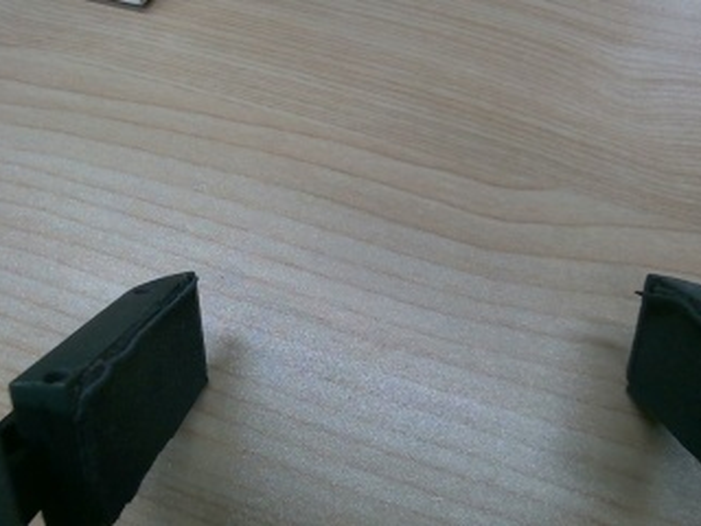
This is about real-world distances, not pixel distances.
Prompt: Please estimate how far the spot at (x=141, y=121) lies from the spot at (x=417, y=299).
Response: 91 mm

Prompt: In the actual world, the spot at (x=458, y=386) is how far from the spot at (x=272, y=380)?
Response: 38 mm

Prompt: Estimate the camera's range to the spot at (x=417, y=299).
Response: 106 mm

